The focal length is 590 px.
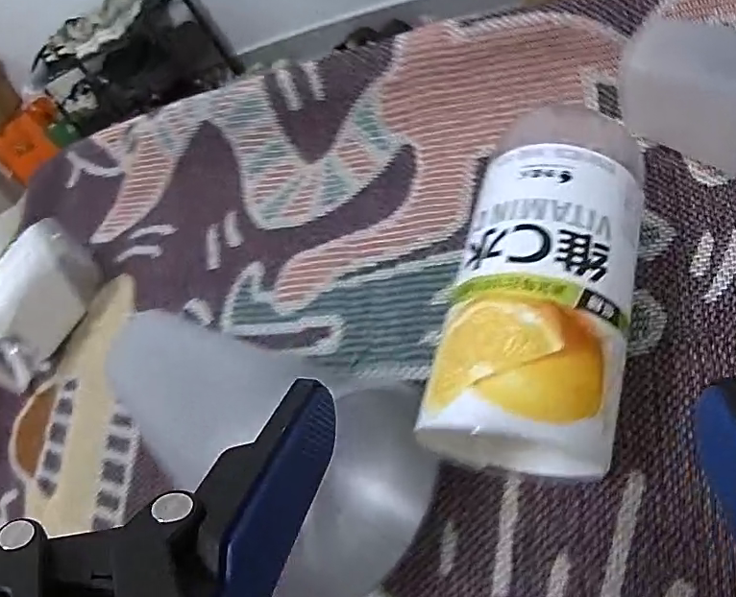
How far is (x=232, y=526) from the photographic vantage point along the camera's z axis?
3.12 inches

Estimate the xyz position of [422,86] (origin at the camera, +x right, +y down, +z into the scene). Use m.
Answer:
(0.026, -0.111, 0.297)

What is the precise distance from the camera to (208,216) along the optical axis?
0.363 m

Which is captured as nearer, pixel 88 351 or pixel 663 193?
pixel 663 193

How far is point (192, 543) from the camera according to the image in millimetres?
77

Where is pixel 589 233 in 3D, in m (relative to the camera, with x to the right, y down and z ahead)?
(0.069, -0.020, 0.175)

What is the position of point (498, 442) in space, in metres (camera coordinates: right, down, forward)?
(0.036, 0.042, 0.164)

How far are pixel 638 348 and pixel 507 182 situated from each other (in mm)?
80

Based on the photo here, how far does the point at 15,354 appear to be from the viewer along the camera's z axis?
13.45 inches

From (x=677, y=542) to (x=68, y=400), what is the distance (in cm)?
34.5

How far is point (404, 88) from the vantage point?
0.985 ft

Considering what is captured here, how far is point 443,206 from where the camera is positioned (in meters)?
0.282

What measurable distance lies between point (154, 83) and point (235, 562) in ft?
6.143

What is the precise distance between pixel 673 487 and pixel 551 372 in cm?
7.1

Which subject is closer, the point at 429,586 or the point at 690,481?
the point at 690,481

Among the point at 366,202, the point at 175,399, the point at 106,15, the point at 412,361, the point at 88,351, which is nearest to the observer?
the point at 175,399

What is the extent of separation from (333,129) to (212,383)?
17.7 centimetres

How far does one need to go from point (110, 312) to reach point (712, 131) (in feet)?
1.171

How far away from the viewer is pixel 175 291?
34.5 centimetres

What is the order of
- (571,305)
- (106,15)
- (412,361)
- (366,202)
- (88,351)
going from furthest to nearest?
(106,15), (88,351), (366,202), (412,361), (571,305)

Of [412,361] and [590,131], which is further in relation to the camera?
[412,361]

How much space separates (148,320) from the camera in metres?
0.263

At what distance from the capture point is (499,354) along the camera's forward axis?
164mm
